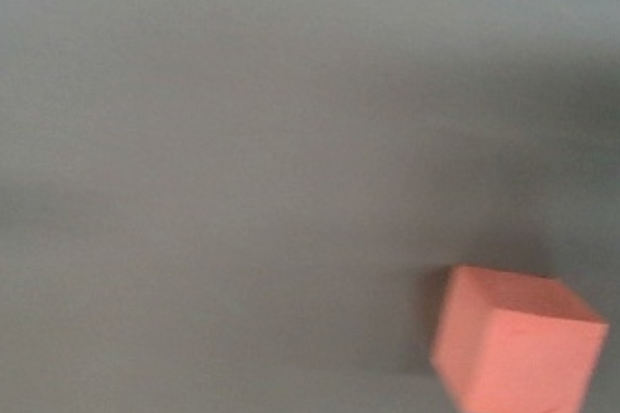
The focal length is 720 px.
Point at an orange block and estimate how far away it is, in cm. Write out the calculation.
Position in the image: (515, 350)
Edges: (436, 335), (597, 360)
Size in the image = sqrt((597 - 436)**2 + (360 - 335)**2) = 163 px
Real size ~ 8.6 cm
Distance from the camera = focal length * real size / size in the image = 720 * 8.6 / 163 = 38.0 cm
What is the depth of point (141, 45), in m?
0.379
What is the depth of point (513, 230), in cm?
41.1
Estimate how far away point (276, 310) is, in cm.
42.0
